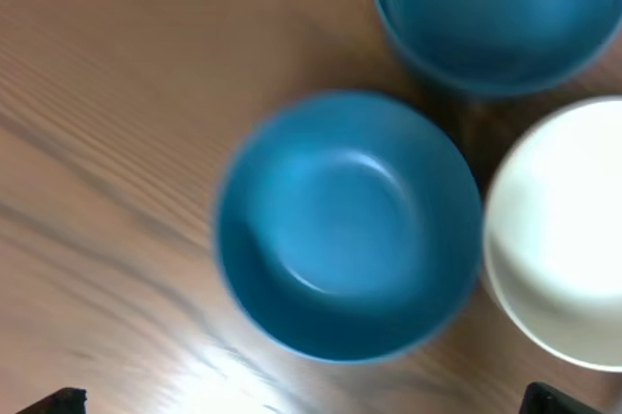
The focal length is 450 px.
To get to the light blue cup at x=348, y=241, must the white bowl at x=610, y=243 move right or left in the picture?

left

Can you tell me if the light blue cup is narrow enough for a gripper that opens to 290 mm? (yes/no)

yes

